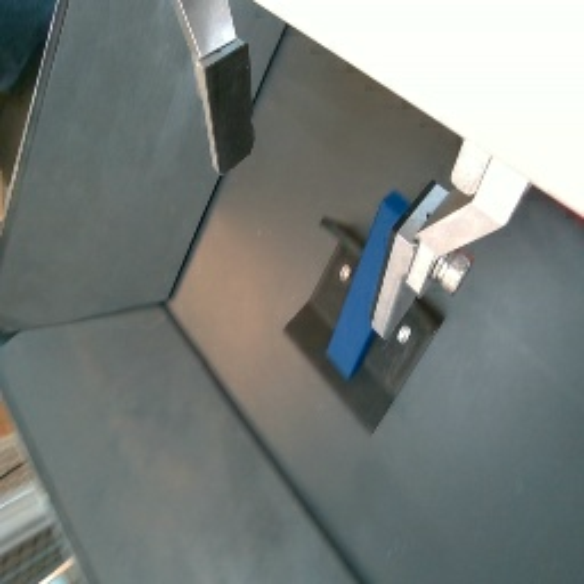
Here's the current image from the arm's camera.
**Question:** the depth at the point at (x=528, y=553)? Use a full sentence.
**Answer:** The point at (x=528, y=553) has a depth from the camera of 31.5 cm.

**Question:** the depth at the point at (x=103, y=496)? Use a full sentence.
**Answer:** The point at (x=103, y=496) has a depth from the camera of 40.7 cm.

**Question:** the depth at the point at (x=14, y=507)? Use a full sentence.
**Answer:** The point at (x=14, y=507) has a depth from the camera of 92.3 cm.

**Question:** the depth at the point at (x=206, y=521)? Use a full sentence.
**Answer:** The point at (x=206, y=521) has a depth from the camera of 40.0 cm.

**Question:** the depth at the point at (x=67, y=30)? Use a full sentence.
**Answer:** The point at (x=67, y=30) has a depth from the camera of 37.5 cm.

